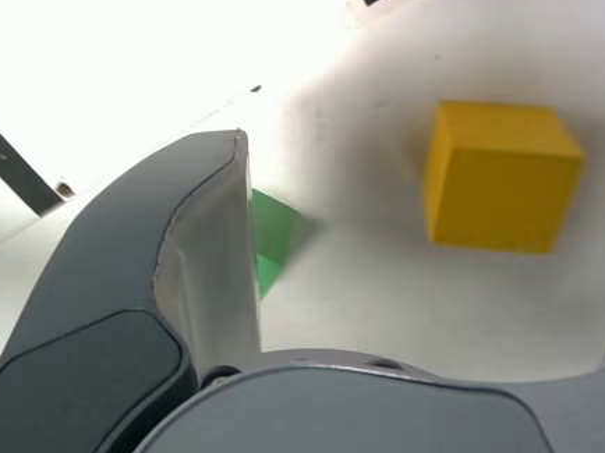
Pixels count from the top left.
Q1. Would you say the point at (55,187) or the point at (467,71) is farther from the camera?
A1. The point at (55,187)

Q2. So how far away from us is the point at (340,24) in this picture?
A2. Approx. 0.197 m

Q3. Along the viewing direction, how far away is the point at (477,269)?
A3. Approx. 0.254 m

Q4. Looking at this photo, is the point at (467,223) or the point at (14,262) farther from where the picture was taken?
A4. The point at (14,262)

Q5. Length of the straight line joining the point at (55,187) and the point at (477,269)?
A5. Approx. 0.201 m

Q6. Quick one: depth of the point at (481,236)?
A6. Approx. 0.196 m

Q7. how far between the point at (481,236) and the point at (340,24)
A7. Approx. 0.090 m

